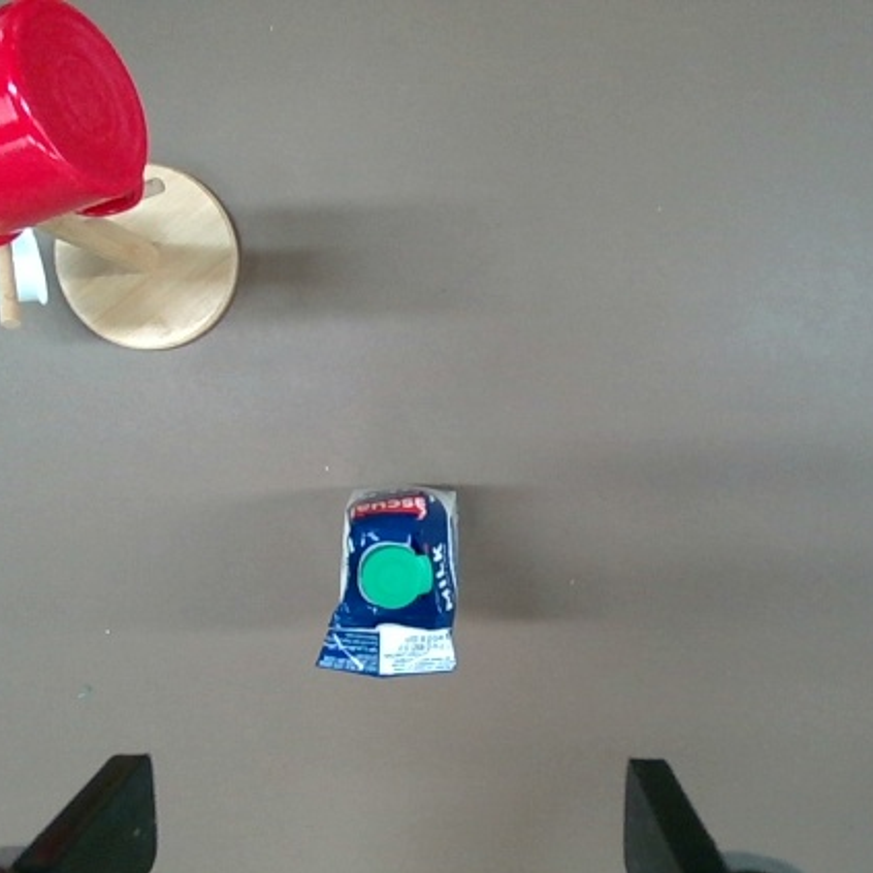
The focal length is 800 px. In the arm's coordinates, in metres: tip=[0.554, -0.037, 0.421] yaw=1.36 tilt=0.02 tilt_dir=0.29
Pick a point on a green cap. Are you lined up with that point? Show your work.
Green cap: pixel (395, 572)
Spot straight below the gripper: (415, 581)
Gap right in the picture: about -0.009 m
Gap up in the picture: about 0.005 m
Picture right, in the arm's axes = (cos(yaw), sin(yaw)) = (cos(1.36), sin(1.36)) = (0.209, 0.978)
Picture up, in the arm's axes = (-sin(yaw), cos(yaw)) = (-0.978, 0.209)
Move = gap right * picture right + gap up * picture up = -0.009 * (0.209, 0.978) + 0.005 * (-0.978, 0.209) = (-0.007, -0.008) m
Target = tip + move = (0.554, -0.037) + (-0.007, -0.008) = (0.547, -0.045) m
Distance to move = sqrt((-0.007)^2 + (-0.008)^2) = 0.011 m
Lined up (within 0.02 m)? 0.011 < 0.02, so yes
